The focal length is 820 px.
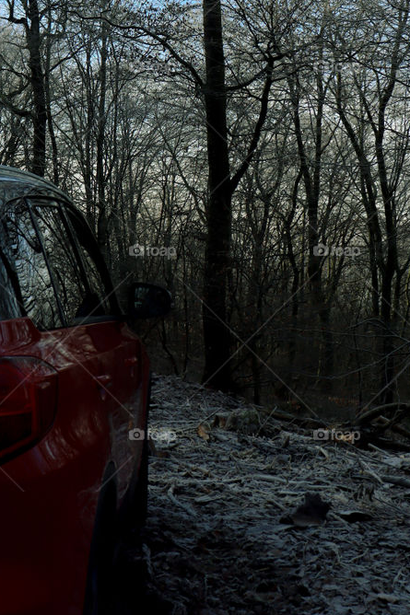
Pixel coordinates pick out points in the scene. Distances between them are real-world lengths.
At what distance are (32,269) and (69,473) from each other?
679 mm

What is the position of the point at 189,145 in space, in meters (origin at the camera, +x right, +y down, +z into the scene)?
(-0.40, -4.05, 20.36)

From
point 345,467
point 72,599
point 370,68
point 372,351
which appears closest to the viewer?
point 72,599

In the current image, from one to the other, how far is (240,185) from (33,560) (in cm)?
1582

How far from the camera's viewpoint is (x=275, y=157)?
2051cm

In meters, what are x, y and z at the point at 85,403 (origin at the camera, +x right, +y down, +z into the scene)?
(-0.34, 0.27, 2.44)

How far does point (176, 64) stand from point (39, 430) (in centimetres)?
1330

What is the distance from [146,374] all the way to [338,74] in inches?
468

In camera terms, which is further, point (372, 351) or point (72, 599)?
point (372, 351)

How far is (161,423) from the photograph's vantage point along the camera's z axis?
7778mm

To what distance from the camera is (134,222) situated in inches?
863

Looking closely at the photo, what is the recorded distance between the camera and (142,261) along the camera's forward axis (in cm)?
1981

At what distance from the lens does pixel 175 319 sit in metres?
21.6

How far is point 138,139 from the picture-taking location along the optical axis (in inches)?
839

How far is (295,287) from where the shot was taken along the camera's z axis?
51.9ft

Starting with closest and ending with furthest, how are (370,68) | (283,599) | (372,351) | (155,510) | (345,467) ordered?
1. (283,599)
2. (155,510)
3. (345,467)
4. (370,68)
5. (372,351)

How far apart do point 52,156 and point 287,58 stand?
8.34m

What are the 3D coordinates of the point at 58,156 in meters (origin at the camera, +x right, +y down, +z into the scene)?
(-4.00, -4.14, 22.53)

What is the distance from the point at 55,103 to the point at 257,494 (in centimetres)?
1791

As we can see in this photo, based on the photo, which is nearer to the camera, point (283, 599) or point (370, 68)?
point (283, 599)

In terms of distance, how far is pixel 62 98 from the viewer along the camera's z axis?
2084 cm

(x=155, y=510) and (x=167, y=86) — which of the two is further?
(x=167, y=86)

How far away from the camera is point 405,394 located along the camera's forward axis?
26327mm
